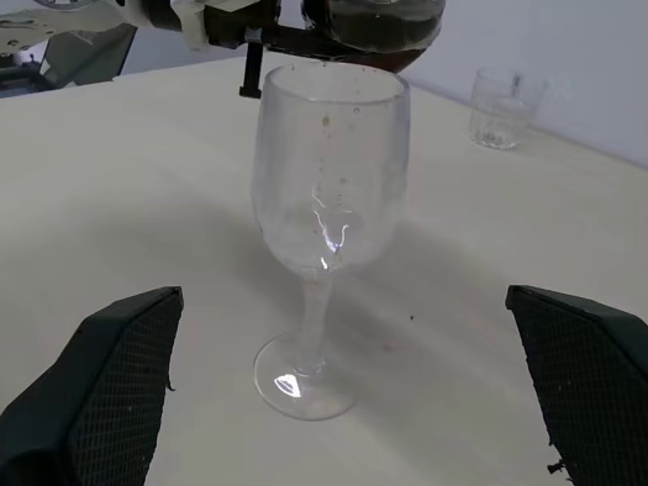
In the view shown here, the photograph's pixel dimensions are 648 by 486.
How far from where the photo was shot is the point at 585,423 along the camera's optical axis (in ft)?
0.26

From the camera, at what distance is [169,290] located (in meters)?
0.10

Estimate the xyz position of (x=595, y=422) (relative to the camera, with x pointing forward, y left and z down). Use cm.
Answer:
(7.6, -4.2, 2.8)

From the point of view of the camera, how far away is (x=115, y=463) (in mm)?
65

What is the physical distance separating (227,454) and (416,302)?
17.5cm

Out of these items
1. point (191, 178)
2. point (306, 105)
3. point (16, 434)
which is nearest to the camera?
point (16, 434)

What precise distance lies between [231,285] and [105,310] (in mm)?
276

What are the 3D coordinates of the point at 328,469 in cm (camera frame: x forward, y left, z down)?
(24.5, -0.2, 11.6)

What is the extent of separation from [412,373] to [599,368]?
237mm

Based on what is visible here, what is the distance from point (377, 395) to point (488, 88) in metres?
0.47

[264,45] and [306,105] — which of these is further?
[264,45]

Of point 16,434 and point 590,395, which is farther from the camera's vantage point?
point 590,395

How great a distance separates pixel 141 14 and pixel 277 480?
0.25 meters

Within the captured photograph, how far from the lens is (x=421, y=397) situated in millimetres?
288

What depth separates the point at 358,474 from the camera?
24.4cm

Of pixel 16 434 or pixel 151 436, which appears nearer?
pixel 16 434

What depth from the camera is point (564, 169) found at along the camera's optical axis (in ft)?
1.91

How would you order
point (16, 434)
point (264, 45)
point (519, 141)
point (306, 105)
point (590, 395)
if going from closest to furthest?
point (16, 434) → point (590, 395) → point (306, 105) → point (264, 45) → point (519, 141)

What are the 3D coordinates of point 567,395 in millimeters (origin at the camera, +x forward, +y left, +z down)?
(84, -41, 26)

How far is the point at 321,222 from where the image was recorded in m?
0.20

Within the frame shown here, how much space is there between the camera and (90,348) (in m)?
0.07

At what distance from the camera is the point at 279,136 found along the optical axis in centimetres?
19.0

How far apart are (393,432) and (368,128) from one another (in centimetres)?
17.0
